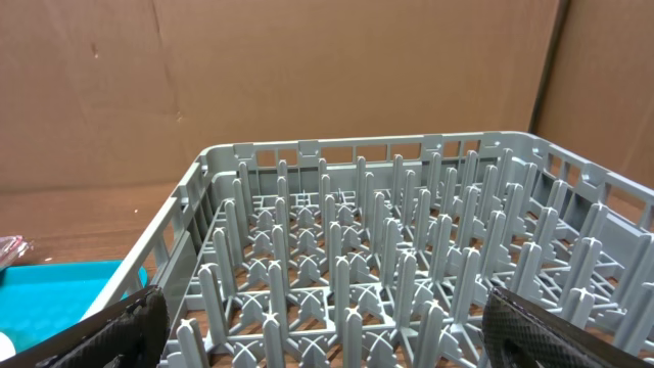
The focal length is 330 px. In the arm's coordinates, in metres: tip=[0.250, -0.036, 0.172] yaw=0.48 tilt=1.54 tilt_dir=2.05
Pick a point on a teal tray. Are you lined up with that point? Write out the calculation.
Teal tray: at (48, 291)
Where the gripper would land if lowered straight down: below the image
Gap right in the image ≈ -0.303 m
Gap up in the image ≈ 0.194 m
Image right, in the arm's axes = (cos(yaw), sin(yaw)) = (cos(0.48), sin(0.48)) = (0.887, 0.462)
Image up, in the arm's axes = (-sin(yaw), cos(yaw)) = (-0.462, 0.887)
Move = gap right × image right + gap up × image up = -0.303 × (0.887, 0.462) + 0.194 × (-0.462, 0.887) = (-0.358, 0.032) m
New position = tip + move = (0.250, -0.036) + (-0.358, 0.032) = (-0.108, -0.004) m
Length of the move = √((-0.358)² + 0.032²) = 0.359 m
Lined up (within 0.02 m)? 0.359 ≥ 0.02, so no
